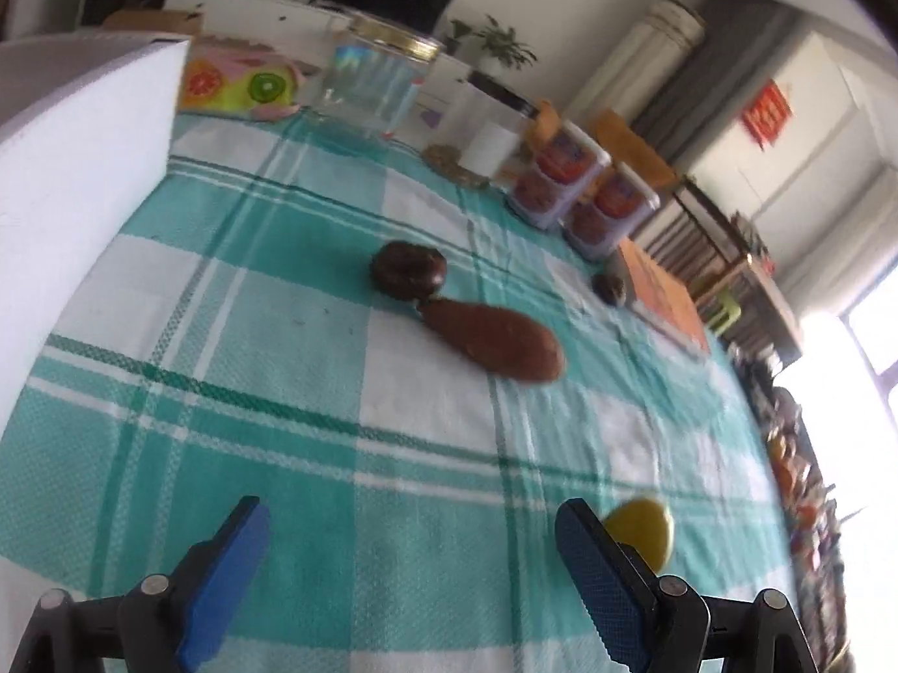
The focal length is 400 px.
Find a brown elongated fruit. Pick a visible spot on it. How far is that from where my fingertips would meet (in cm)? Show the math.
Where the fingertips would meet: pixel (410, 498), depth ≈ 13.1 cm
Brown elongated fruit: pixel (511, 345), depth ≈ 22.3 cm
Ahead = object depth - fingertip depth = 22.3 - 13.1 = 9.2 cm
Right of the fingertips ≈ 5.8 cm
Down from the fingertips ≈ -6.2 cm
Distance = √(ahead² + right² + down²) = √(9.2² + 5.8² + (-6.2)²) = 12.5 cm
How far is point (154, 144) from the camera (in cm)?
16.4
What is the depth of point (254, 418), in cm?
16.1
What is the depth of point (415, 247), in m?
0.230
